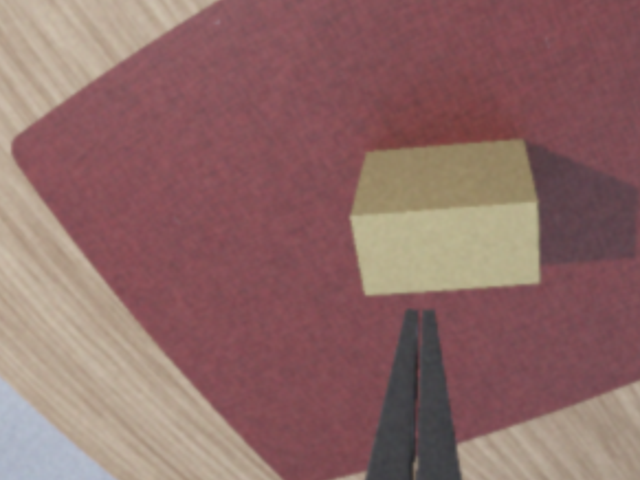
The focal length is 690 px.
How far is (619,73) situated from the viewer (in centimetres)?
27.1

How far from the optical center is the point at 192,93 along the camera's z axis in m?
0.310

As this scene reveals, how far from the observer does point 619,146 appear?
288mm

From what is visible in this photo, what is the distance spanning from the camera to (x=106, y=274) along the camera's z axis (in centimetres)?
37.7

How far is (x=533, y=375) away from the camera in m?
0.367

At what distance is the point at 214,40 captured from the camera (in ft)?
0.967

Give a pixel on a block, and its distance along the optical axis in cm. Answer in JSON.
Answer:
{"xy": [447, 219], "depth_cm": 25.7}
